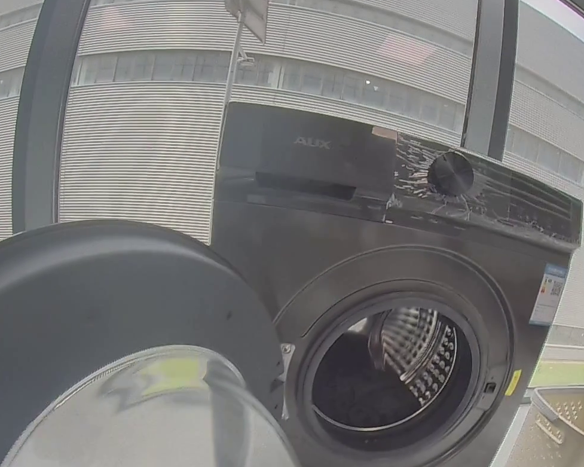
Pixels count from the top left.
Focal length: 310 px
Q1. If I'm looking through this camera, how far away is point (557, 89)? Answer in centimetres. Number only.
A1. 102.8

Q2. Distance, point (398, 456) to point (557, 89)? Answer in centimetres. Number only.
A2. 150.9

Q3. Please determine how far apart point (211, 305) and point (222, 391) are. Answer in centimetres. Number only.
A3. 7.2

Q4. Where along the depth axis is point (388, 420), counting from the camera? Answer in centimetres. Number only.
A4. 51.3

Q5. Point (158, 310) — depth? Answer in centimetres. Number only.
A5. 20.0

Q6. Guess how far point (211, 305) is from the lens. Answer in centimetres. Number only.
A6. 24.6

